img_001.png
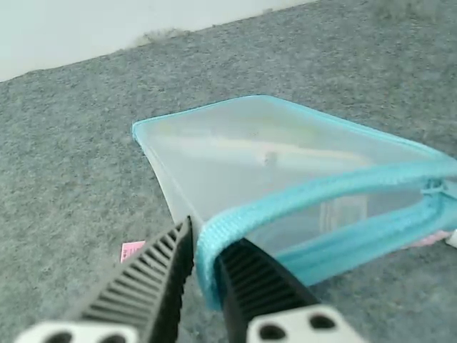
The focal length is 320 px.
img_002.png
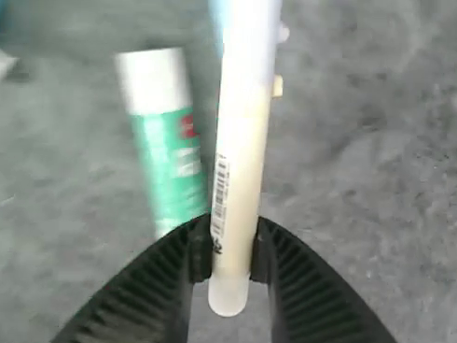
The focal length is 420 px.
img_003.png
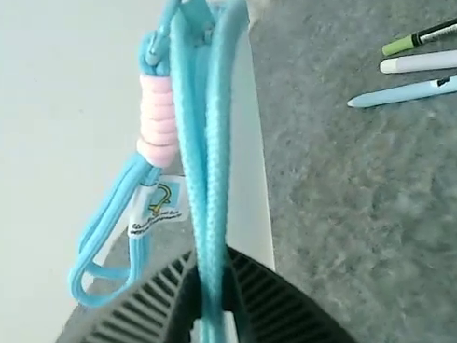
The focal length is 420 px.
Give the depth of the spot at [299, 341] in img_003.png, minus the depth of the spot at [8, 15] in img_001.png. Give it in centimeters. -25.9 centimeters
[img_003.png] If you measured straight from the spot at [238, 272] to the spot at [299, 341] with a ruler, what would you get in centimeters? 3.1 centimeters
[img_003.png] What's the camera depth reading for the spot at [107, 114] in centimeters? 59.2 centimeters
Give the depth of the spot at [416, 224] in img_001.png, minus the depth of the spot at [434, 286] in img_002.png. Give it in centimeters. -5.7 centimeters
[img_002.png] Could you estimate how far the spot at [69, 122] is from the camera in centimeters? 17.7 centimeters
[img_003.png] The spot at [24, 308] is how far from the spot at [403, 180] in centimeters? 63.7 centimeters
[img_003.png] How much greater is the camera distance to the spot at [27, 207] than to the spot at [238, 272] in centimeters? 49.5 centimeters
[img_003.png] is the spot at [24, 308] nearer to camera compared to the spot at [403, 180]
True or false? False
